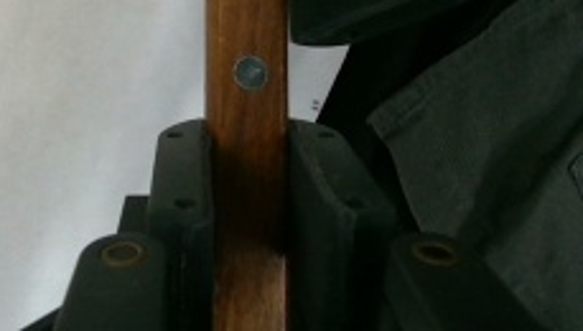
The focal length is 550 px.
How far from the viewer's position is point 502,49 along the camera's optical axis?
24.3cm

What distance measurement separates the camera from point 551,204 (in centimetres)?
23.8

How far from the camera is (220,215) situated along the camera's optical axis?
8.9 centimetres

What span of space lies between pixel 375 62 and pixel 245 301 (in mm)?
149

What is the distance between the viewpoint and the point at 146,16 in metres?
0.142

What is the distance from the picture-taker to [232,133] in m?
0.086

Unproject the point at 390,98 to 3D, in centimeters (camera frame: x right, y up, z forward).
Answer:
(3.8, 2.7, 22.4)

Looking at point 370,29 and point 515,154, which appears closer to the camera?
point 370,29

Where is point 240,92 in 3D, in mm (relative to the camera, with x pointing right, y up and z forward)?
(-8, 11, 85)

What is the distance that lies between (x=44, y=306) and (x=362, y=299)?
0.345 feet

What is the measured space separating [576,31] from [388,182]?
104mm

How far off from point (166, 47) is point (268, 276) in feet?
0.258

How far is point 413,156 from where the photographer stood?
233mm

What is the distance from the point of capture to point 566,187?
238 millimetres

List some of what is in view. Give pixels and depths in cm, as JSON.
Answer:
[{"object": "knife handle", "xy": [248, 138], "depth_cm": 8.7}]

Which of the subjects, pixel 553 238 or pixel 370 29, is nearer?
pixel 370 29

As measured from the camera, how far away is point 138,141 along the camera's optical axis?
0.480 ft

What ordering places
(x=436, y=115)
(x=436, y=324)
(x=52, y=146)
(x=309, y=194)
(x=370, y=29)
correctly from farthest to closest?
(x=436, y=115)
(x=52, y=146)
(x=370, y=29)
(x=309, y=194)
(x=436, y=324)
